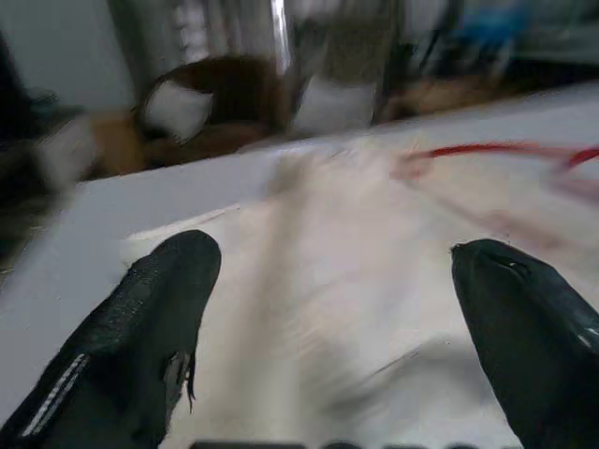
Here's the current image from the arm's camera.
The distance from the surface at (x=160, y=310) to the surface at (x=508, y=308) is 6.7 cm.
The range offset of the surface at (x=169, y=246) beyond the surface at (x=585, y=359) is 2.2 cm.
The 3D distance between the surface at (x=185, y=373) and the surface at (x=585, y=359) comes to 7.3 cm.
Measured from the camera, the surface at (x=185, y=373) is 8.1 cm away.
The actual distance between the surface at (x=158, y=429) and the surface at (x=169, y=246) is close to 3.6 cm.
As far as I can tell, the surface at (x=160, y=310) is 6.8 cm from the camera.
Measured from the camera, the surface at (x=107, y=312) is 6.3 cm away.
The range from the camera to the surface at (x=508, y=308) is 7.6 cm.
